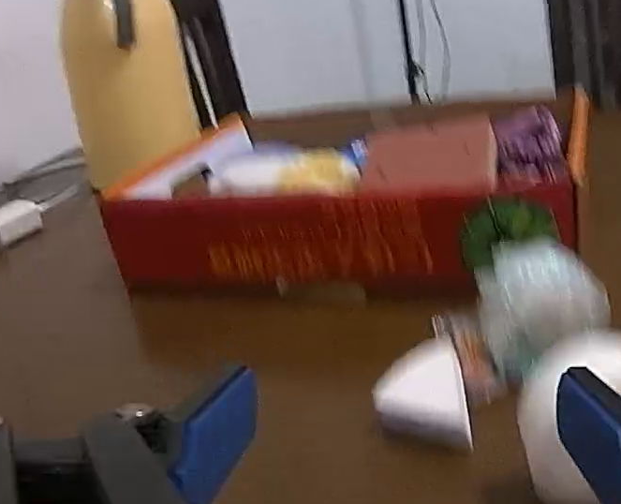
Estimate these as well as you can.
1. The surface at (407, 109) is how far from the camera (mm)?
595 mm, roughly.
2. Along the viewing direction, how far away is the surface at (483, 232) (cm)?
Approximately 37.2 cm.
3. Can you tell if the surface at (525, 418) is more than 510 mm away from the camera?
no
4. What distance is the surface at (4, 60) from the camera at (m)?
Looks like 0.918 m.
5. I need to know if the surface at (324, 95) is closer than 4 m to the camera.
yes
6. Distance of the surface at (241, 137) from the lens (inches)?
It's about 25.3 in away.
